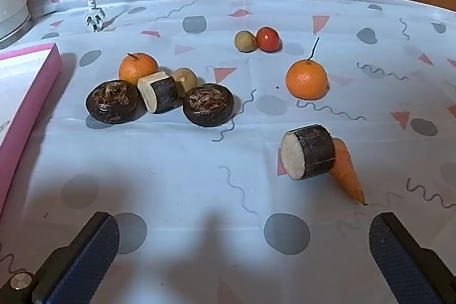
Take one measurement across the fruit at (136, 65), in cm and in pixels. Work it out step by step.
Real span ≈ 3.7 cm
Opposite edges: (118, 75), (152, 57)
Span in pixels = √((152 − 118)² + (75 − 57)²) = 38 px
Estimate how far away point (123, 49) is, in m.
0.35
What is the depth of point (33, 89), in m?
0.25
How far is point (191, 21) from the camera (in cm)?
38.8
